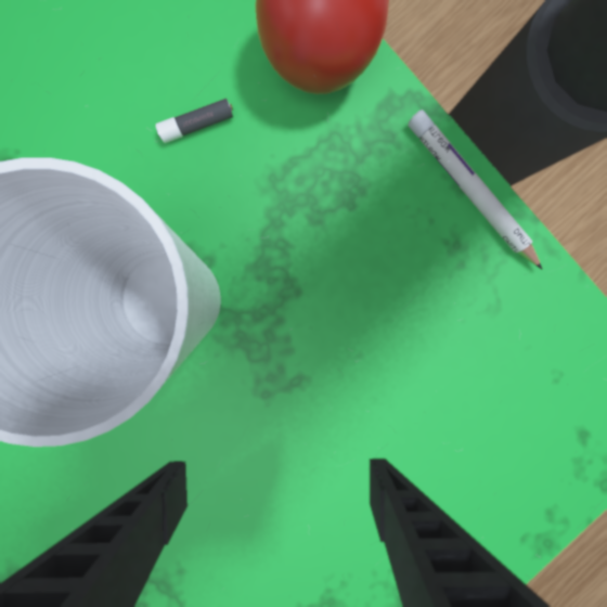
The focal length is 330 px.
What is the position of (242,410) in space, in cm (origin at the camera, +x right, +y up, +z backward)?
(-3.8, -6.6, -20.5)

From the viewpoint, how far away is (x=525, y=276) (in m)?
0.210

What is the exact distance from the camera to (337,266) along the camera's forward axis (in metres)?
0.205

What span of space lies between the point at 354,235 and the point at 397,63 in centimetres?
10.9

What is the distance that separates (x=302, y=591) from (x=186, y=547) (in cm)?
7.8

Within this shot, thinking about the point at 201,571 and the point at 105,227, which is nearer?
the point at 105,227

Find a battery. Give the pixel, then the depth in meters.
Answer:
[195, 120], 0.191 meters

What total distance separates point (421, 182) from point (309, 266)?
3.42 inches

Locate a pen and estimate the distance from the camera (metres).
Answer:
[473,186], 0.197 metres

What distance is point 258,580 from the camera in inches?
8.19

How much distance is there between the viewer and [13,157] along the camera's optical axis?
0.197 m

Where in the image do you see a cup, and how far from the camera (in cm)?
[89,302], 17.0 cm

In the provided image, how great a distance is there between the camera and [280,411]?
8.11 inches

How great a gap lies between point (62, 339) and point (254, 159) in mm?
141

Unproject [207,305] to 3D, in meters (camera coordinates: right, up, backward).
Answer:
(-0.042, -0.001, -0.144)

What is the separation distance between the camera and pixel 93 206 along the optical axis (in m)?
0.125

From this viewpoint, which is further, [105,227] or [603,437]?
[603,437]

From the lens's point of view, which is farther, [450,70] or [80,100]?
[450,70]

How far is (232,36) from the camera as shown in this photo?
200mm

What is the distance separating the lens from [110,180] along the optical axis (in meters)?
0.097

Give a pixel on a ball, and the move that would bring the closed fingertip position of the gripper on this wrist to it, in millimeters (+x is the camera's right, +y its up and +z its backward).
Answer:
(321, 39), offset (17, 181, -36)
